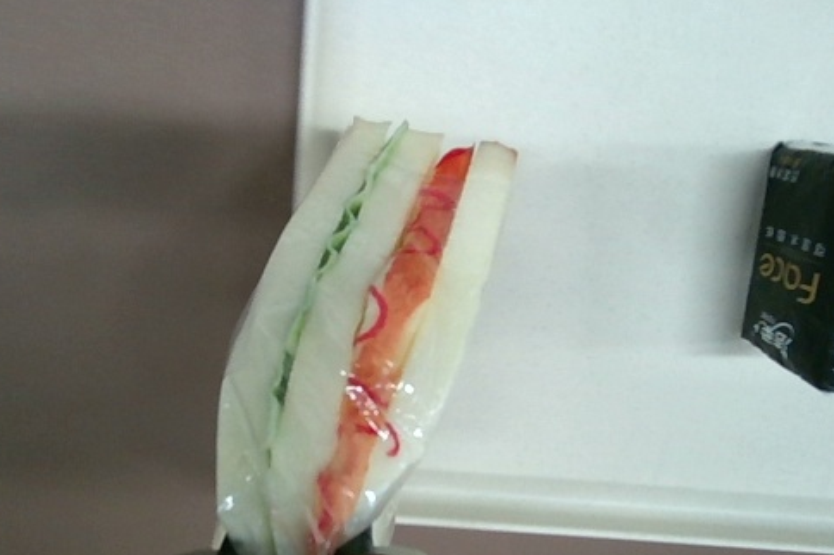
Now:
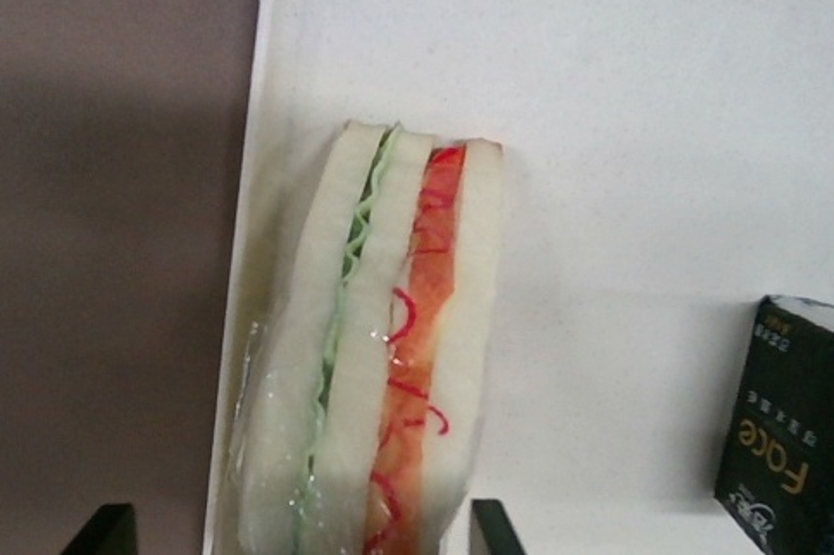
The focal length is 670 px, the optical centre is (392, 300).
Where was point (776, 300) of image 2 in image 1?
[788, 144]
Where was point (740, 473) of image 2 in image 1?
[761, 302]
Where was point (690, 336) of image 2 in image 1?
[710, 185]
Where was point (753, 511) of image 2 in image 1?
[775, 331]
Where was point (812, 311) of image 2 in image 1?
[820, 147]
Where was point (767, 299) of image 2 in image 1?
[780, 144]
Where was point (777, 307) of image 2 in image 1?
[789, 148]
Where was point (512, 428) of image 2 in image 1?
[553, 281]
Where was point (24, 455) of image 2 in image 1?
[129, 330]
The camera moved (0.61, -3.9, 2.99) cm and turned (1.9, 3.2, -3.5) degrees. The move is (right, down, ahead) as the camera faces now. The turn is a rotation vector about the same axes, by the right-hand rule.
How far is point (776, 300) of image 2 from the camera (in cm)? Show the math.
Match in image 1: (788, 144)
Lens distortion: small
Corrected for the turn = (788, 144) rotated by (-1.9, -3.2, 3.5) degrees = (744, 194)
Disparity in y = 194 - 300 = -106 px
Pixels from centre = 194 - 300 = -106 px
Depth = (focal length * move down - pixels from centre * move ahead) / disparity = (670 * (-3.9) - (-106) * 2.99) / (-106) = (-2613 - (-316.94)) / (-106) = -2296.06 / (-106) = 21.7 cm
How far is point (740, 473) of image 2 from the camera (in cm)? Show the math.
Match in image 1: (761, 302)
Lens distortion: small
Corrected for the turn = (761, 302) rotated by (-1.9, -3.2, 3.5) degrees = (713, 345)
Disparity in y = 345 - 473 = -128 px
Pixels from centre = 345 - 300 = 45 px
Depth = (focal length * move down - pixels from centre * move ahead) / disparity = (670 * (-3.9) - 45 * 2.99) / (-128) = (-2613 - 134.55) / (-128) = -2747.55 / (-128) = 21.5 cm
